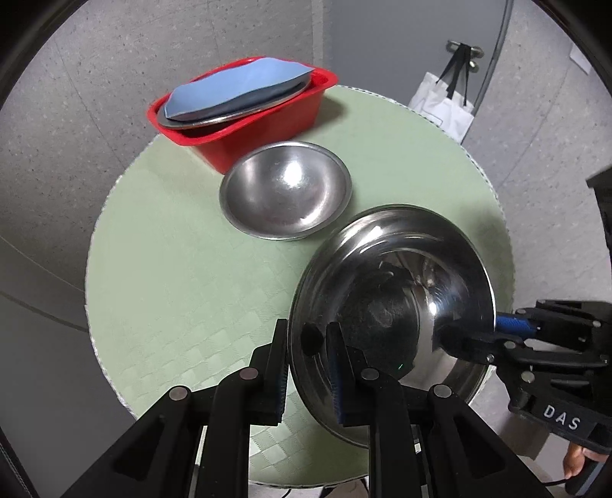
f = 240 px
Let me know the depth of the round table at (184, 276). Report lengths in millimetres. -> 241 millimeters.
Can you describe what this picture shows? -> Black robotic-style grippers are at a shiny metal bowl over a round, green-covered table that also holds a smaller metal bowl and a red container.
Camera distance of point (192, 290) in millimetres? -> 235 millimeters.
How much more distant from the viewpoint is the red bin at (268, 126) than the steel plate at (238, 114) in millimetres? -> 50 millimeters.
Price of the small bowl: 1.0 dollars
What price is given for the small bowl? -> The price given for the small bowl is 1.0 dollars.
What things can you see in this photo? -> There are metal bowls, a red container with a blue item and a metal dish in it, a table with a green cover, a white bag and black grippers.
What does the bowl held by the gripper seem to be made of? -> It seems to be made of shiny metal, such as stainless steel.
